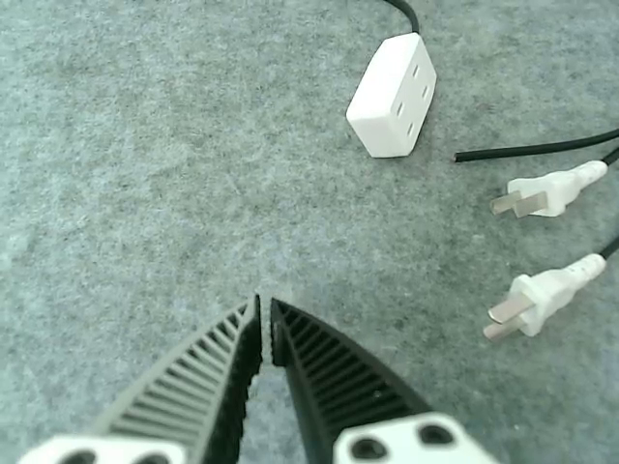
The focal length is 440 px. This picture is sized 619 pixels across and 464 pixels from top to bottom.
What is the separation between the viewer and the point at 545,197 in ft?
0.521

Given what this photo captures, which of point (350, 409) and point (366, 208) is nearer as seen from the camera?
point (350, 409)

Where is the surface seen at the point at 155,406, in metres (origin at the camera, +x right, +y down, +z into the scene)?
(-0.028, 0.034, 0.084)

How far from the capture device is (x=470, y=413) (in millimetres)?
155

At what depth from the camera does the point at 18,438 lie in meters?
0.155

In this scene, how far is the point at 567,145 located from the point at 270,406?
0.506ft

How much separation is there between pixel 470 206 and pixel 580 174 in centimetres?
3.9

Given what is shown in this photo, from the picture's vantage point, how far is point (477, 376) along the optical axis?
15.8 cm

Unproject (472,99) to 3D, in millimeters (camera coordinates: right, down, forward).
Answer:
(74, -55, 189)

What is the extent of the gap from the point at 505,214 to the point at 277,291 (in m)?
0.094

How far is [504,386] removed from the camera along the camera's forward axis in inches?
6.18

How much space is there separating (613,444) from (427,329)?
0.074 meters

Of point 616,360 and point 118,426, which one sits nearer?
point 118,426

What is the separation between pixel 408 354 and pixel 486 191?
71 millimetres

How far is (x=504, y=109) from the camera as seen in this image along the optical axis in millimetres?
187

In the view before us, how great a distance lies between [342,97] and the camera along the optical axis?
191mm

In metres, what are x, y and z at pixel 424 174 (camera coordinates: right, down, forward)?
(0.050, -0.022, 0.179)

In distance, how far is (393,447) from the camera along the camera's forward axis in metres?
0.071

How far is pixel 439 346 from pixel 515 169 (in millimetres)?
78

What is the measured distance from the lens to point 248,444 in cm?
15.5
